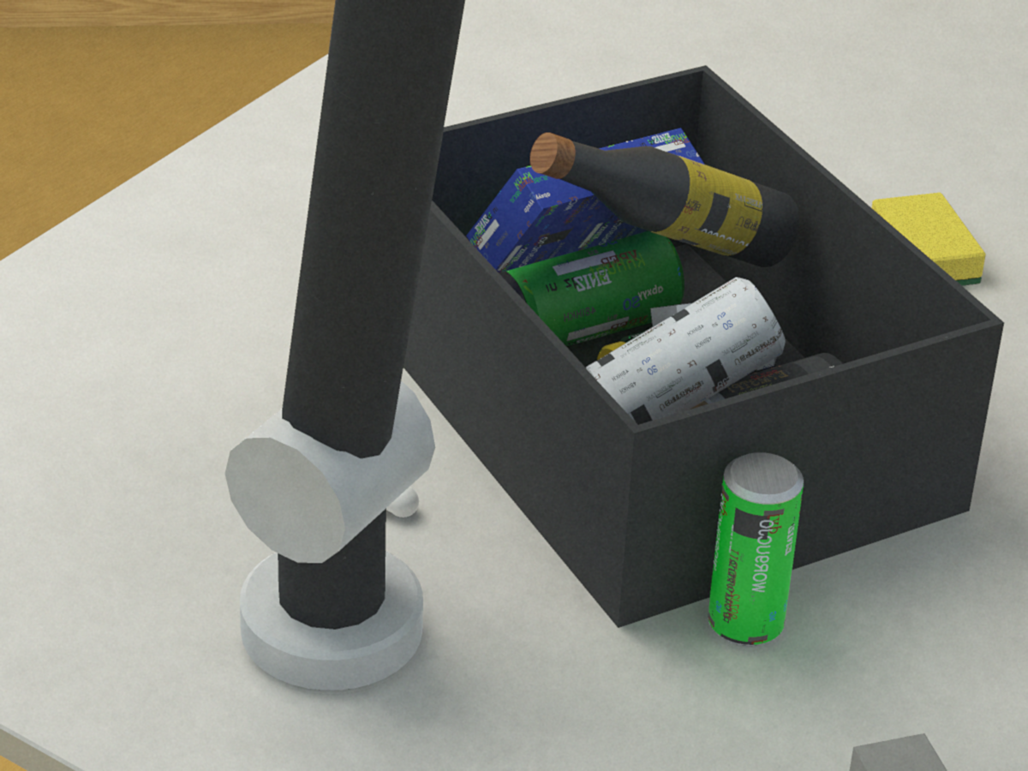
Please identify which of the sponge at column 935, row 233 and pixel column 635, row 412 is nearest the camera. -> Pixel column 635, row 412.
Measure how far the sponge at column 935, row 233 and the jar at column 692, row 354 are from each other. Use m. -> Estimated: 0.39 m.
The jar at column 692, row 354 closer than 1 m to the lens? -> No
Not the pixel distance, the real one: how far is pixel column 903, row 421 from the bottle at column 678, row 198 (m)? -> Around 0.24 m, point to point.
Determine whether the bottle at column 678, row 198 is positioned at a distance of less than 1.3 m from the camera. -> No
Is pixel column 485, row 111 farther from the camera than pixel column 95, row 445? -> Yes
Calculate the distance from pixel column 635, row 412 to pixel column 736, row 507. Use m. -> ~0.17 m
